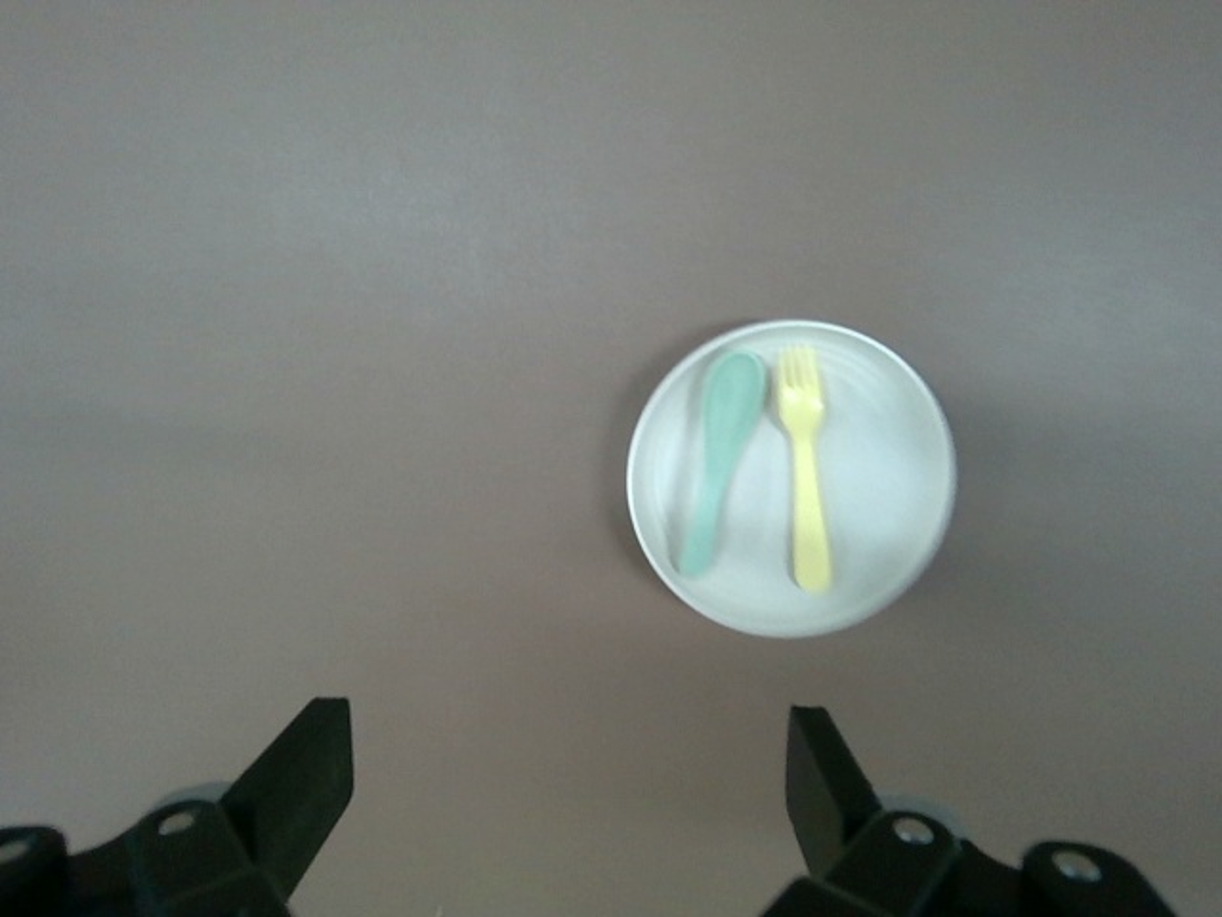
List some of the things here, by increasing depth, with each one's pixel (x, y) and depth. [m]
teal spoon: [734, 392], 0.458 m
yellow fork: [799, 392], 0.459 m
white plate: [886, 451], 0.473 m

